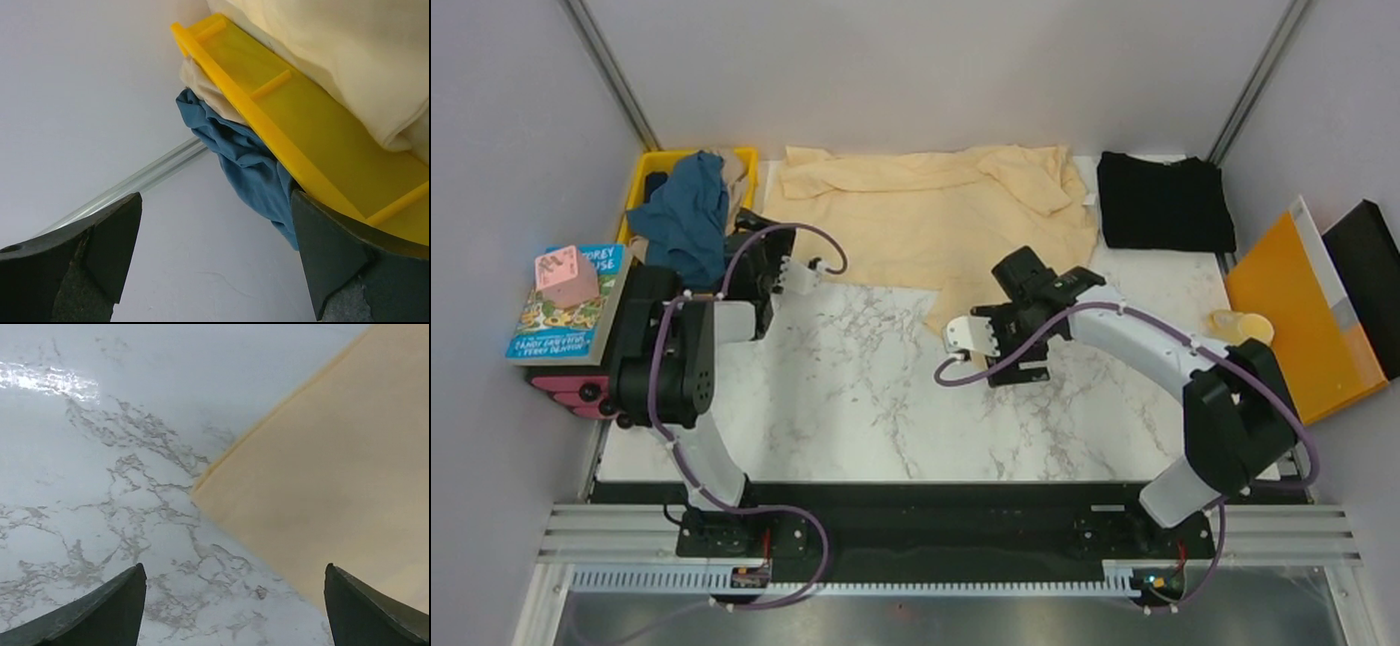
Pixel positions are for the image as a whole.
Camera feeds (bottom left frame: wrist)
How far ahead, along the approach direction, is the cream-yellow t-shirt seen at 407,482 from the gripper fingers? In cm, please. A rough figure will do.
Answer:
Around 9cm forward.
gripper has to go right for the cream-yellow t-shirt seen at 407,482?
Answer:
Yes
